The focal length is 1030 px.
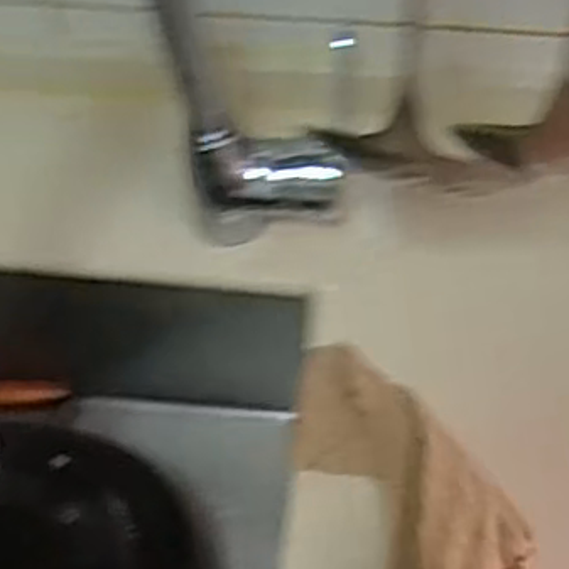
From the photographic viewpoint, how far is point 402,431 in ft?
1.92

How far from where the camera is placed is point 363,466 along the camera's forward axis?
585 millimetres

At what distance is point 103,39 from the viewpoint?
2.255 feet

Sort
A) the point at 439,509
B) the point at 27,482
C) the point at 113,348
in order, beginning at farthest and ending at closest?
the point at 113,348 → the point at 27,482 → the point at 439,509

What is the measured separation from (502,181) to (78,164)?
1.079 ft

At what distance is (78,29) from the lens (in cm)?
67.9

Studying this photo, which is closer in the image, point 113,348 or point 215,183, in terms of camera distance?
point 215,183

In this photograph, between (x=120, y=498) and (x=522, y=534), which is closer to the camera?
(x=522, y=534)

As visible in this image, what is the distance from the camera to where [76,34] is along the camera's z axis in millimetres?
679

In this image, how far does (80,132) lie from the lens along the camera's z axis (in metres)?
0.70

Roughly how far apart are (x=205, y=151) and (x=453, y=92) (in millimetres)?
175

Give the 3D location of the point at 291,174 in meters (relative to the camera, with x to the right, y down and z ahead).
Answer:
(0.004, -0.065, 0.622)

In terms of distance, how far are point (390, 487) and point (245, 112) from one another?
0.25 m

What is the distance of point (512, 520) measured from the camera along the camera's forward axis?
56.7 cm

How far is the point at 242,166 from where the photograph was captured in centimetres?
61.1

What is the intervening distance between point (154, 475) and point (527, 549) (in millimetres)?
296

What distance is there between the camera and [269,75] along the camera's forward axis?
2.128ft

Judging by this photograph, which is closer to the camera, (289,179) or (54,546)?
(289,179)

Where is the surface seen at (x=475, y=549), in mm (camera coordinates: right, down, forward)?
(100, 139, 535)

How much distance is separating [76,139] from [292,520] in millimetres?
295

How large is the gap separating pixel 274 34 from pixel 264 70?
22mm

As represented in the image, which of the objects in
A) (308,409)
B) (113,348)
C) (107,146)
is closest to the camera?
(308,409)

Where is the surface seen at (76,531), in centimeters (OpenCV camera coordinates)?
(-15.3, 18.2, 76.4)
